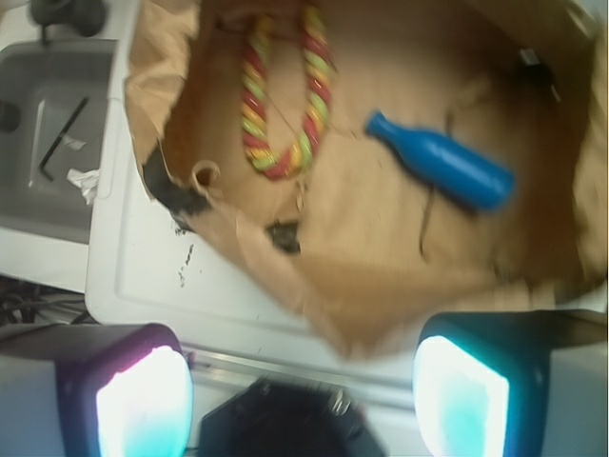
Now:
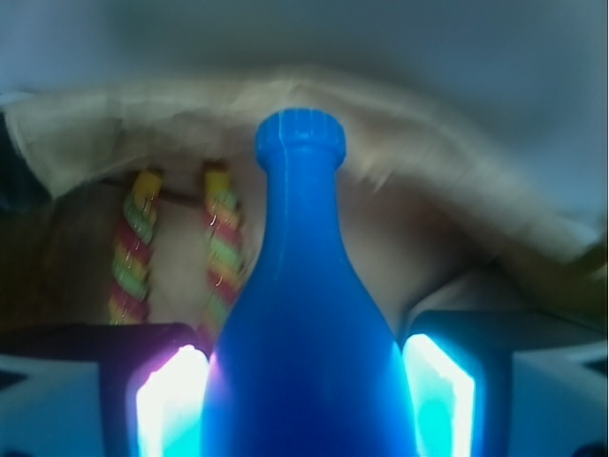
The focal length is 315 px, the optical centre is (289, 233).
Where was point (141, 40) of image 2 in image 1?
out of view
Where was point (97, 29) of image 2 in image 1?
out of view
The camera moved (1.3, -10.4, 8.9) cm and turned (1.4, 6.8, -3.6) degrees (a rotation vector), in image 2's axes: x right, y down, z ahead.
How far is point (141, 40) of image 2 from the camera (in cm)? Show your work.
Same point in image 1: out of view, so can't triangulate
Depth by eye: about 16.1 cm
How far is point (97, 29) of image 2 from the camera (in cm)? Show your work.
Same point in image 1: out of view, so can't triangulate
Depth by eye: about 15.9 cm
